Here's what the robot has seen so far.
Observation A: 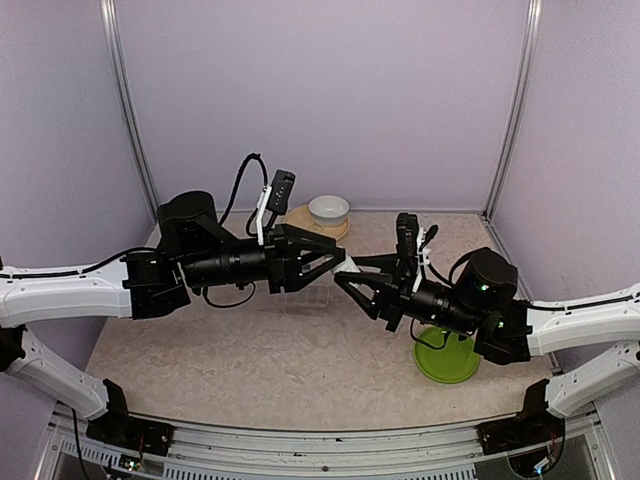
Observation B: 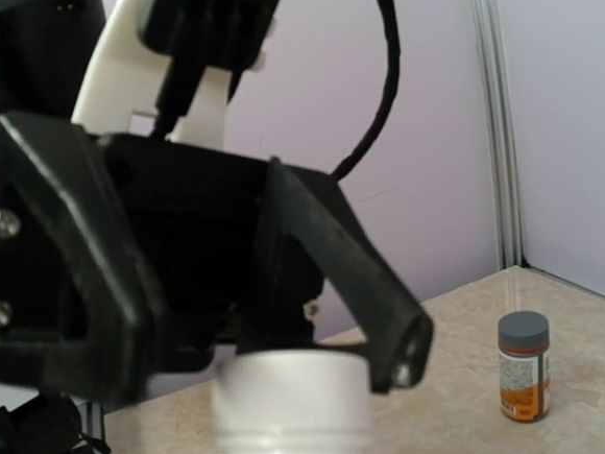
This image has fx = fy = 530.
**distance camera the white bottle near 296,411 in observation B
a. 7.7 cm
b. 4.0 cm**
a.

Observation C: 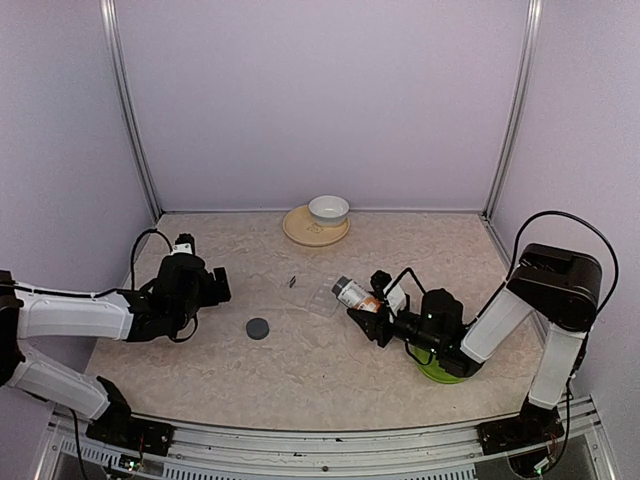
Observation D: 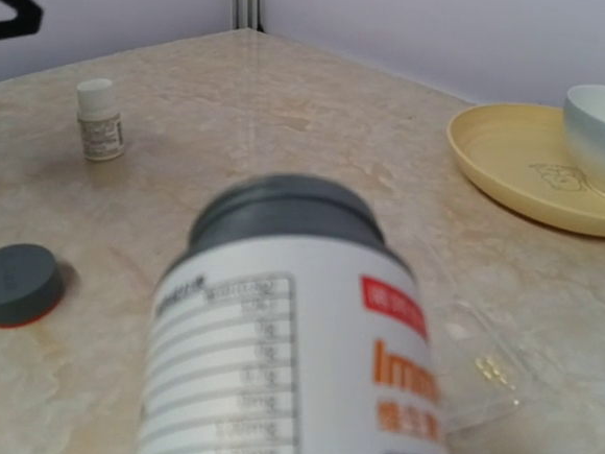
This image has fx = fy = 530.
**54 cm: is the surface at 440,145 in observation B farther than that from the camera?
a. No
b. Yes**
b.

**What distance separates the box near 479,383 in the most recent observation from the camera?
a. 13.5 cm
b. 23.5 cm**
b.

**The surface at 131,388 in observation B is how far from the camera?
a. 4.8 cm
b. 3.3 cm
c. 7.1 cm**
c.

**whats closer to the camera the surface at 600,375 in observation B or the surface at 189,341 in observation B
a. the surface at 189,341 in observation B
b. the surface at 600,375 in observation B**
a.

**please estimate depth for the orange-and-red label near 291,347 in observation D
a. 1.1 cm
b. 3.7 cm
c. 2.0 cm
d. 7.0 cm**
d.

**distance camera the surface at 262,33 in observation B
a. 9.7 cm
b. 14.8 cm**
b.

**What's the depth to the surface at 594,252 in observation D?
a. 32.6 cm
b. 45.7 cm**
a.

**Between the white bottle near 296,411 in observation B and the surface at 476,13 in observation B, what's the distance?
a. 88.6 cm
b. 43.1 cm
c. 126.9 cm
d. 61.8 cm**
a.

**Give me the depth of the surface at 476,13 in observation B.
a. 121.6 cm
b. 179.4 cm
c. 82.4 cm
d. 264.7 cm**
c.

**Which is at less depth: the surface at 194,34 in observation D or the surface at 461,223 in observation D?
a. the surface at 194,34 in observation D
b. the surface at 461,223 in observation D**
b.

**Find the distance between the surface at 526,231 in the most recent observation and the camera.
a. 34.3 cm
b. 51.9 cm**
a.

